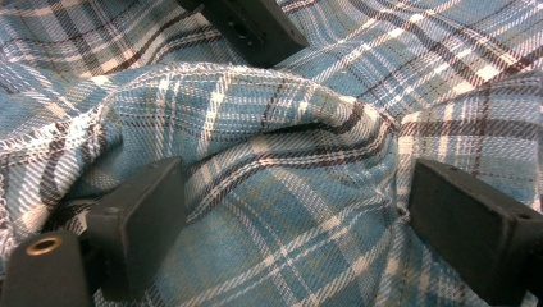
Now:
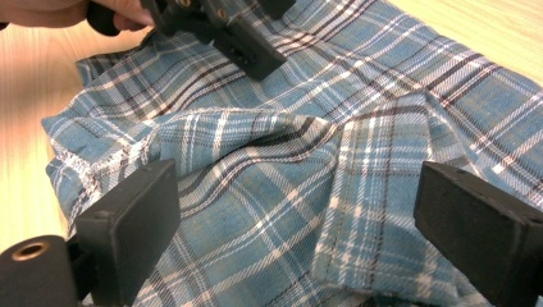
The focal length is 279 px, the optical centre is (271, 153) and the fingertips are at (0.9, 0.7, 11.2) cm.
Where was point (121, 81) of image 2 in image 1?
[65, 8]
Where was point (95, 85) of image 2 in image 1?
[21, 7]
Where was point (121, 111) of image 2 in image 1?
[60, 54]
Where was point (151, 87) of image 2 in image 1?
[112, 23]
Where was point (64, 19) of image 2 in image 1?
out of view
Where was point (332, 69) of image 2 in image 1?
[374, 27]
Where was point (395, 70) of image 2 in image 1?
[473, 30]
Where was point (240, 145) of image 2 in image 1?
[241, 139]
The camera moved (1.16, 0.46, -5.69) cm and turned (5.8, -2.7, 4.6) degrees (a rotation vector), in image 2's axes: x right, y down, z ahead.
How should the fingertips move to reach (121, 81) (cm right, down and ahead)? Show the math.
In image 1: (65, 8)
Lens distortion: small
With the camera's turn undone = (65, 8) rotated by (-5.8, 2.7, -4.6) degrees = (84, 61)
Parallax in x = 84 − 121 = -37 px
Pixels from centre = 84 − 271 = -187 px
Depth = (focal length × move right − pixels from centre × move ahead) / parallax = (279 × 1.16 − (-187) × (-5.69)) / (-37) = (323.64 − 1064.03) / (-37) = -740.39 / (-37) = 20.0 cm
Right of the camera = (x − centre x) × depth / focal length = (121 − 271) × 20.0 / 279 = -10.8 cm
Down from the camera = (y − centre y) × depth / focal length = (81 − 153) × 20.0 / 279 = -5.2 cm
Offset = (right, down, depth) − fingertips = (-10.8, -5.2, 20.0) − (0.9, 0.7, 11.2) = (-11.7, -5.9, 8.8) cm
Would the fingertips close on that exact spot? no
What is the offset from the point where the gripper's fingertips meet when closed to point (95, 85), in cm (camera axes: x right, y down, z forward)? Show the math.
In image 1: (21, 7)
Lens distortion: small
With the camera's turn undone = (21, 7) rotated by (-5.8, 2.7, -4.6) degrees = (44, 64)
Parallax in x = 44 − 95 = -51 px
Pixels from centre = 44 − 271 = -227 px
Depth = (focal length × move right − pixels from centre × move ahead) / parallax = (279 × 1.16 − (-227) × (-5.69)) / (-51) = (323.64 − 1291.63) / (-51) = -967.99 / (-51) = 19.0 cm
Right of the camera = (x − centre x) × depth / focal length = (95 − 271) × 19.0 / 279 = -12.0 cm
Down from the camera = (y − centre y) × depth / focal length = (85 − 153) × 19.0 / 279 = -4.6 cm
Offset = (right, down, depth) − fingertips = (-12.0, -4.6, 19.0) − (0.9, 0.7, 11.2) = (-12.9, -5.3, 7.8) cm
Would the fingertips close on that exact spot? no
